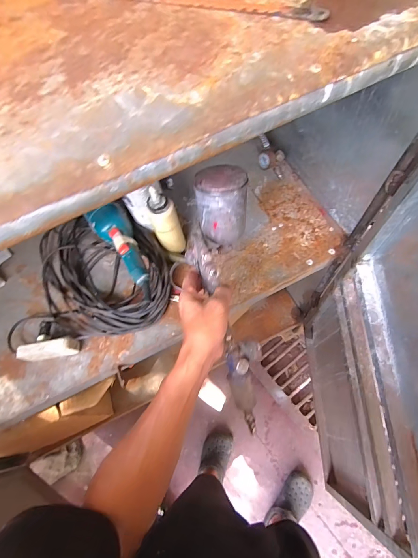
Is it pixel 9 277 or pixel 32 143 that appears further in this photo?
pixel 9 277

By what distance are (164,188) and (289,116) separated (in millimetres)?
581

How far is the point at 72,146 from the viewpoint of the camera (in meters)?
0.21

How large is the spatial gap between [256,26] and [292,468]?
1.41m

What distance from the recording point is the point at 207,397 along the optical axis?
136.2 centimetres

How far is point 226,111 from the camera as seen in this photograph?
213 millimetres

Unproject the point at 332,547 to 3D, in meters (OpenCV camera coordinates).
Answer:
(0.478, 1.037, 1.122)

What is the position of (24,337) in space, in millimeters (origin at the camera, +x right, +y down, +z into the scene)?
(-400, 128, 672)

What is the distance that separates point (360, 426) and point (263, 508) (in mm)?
831

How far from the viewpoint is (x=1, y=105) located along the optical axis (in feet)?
0.77

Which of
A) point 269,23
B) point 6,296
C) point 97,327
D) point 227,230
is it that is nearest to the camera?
point 269,23

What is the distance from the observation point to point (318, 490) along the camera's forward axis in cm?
117.5

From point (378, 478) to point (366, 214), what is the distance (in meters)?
0.50

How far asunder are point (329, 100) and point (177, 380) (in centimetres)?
33.3

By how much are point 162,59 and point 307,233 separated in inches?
20.80

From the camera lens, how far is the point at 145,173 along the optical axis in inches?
8.44

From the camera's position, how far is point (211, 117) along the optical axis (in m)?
0.21

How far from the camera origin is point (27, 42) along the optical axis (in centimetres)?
26.7

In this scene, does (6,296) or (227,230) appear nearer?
(227,230)

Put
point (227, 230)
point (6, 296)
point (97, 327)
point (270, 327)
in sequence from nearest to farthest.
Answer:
point (227, 230), point (97, 327), point (6, 296), point (270, 327)

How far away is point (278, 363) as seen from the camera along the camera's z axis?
1.37m

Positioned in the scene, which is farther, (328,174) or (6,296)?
(6,296)

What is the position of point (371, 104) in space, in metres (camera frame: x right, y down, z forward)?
(0.253, -0.270, 0.474)
